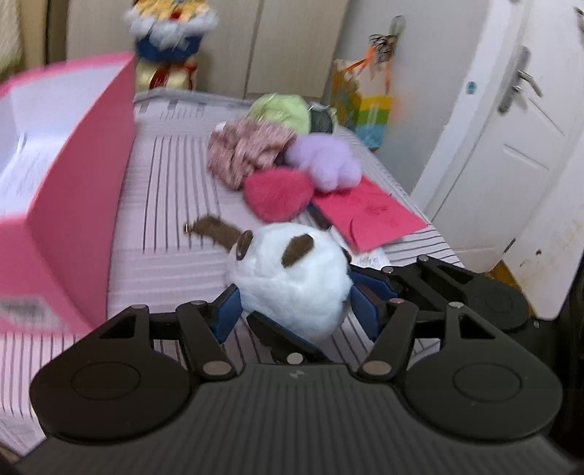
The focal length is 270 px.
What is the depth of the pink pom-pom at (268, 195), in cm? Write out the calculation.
Real size ≈ 6.8 cm
Endpoints: (243, 198), (314, 191)
Apparent size = √((314 − 243)² + (198 − 191)²) = 71 px
Distance = focal length × real size ÷ apparent size = 270 × 6.8 ÷ 71 = 25.9 cm
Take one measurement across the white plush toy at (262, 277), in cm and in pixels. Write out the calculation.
Real size ≈ 5.9 cm
Endpoints: (246, 311), (289, 222)
Apparent size = √((289 − 246)² + (311 − 222)²) = 99 px
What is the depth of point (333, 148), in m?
0.276
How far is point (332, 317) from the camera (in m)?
0.144
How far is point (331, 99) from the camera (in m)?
0.920
